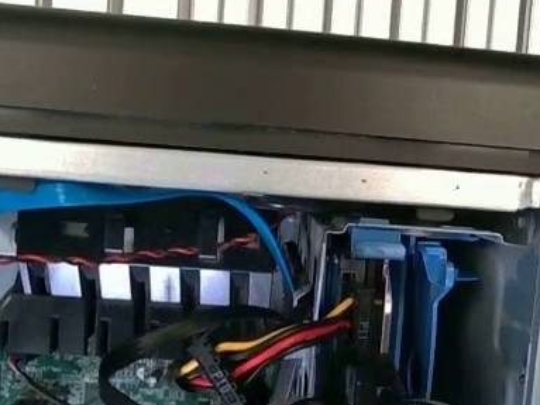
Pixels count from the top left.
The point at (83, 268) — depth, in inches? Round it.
9 inches.
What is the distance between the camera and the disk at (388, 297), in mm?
194 millimeters.
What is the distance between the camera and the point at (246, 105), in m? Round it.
0.16 meters.
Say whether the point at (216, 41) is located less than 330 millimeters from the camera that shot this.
Yes.
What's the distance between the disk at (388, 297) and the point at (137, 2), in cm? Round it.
24 centimeters.
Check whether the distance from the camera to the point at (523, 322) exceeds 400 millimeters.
No.
